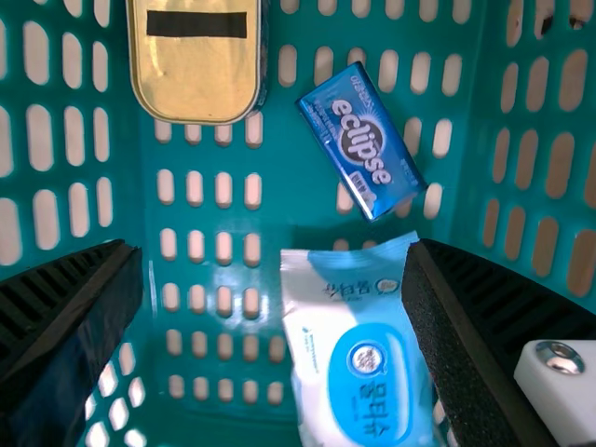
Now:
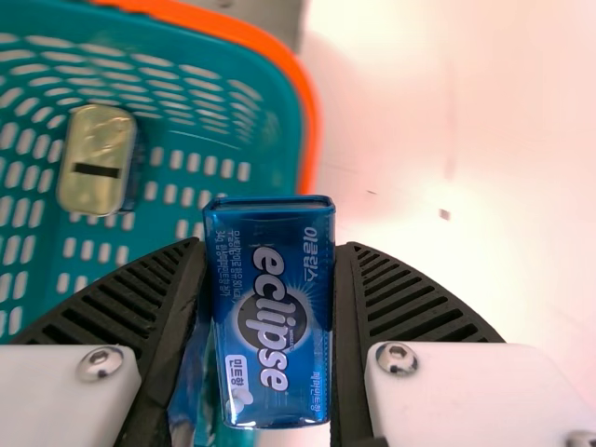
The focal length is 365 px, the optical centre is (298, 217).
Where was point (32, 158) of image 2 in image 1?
[64, 16]
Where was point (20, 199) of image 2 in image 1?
[65, 111]
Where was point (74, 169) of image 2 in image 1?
[151, 27]
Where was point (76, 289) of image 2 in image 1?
[191, 250]
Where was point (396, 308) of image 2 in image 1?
on the gripper
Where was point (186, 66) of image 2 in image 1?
out of view
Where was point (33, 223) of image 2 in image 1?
[102, 153]
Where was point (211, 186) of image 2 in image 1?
[399, 42]
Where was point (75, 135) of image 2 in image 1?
out of view
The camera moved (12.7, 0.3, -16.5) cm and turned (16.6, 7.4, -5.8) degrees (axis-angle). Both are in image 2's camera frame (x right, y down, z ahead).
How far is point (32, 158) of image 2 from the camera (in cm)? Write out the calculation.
In image 1: (64, 16)
Lens distortion: small
Corrected for the turn = (64, 16) rotated by (-16.6, -7.4, 5.8) degrees = (42, 104)
Parallax in y = 104 - 158 = -54 px
Pixels from centre = 104 - 217 = -113 px
Depth = (focal length · move down - pixels from centre · move ahead) / parallax = (365 · 0.3 - (-113) · (-16.5)) / (-54) = (109.5 - 1864.5) / (-54) = -1755 / (-54) = 32.5 cm
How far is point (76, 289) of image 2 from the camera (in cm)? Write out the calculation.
In image 1: (191, 250)
Lens distortion: small
Corrected for the turn = (191, 250) rotated by (-16.6, -7.4, 5.8) degrees = (119, 352)
Parallax in y = 352 - 289 = 63 px
Pixels from centre = 352 - 217 = 135 px
Depth = (focal length · move down - pixels from centre · move ahead) / parallax = (365 · 0.3 - 135 · (-16.5)) / 63 = (109.5 - (-2227.5)) / 63 = 2337 / 63 = 37.1 cm
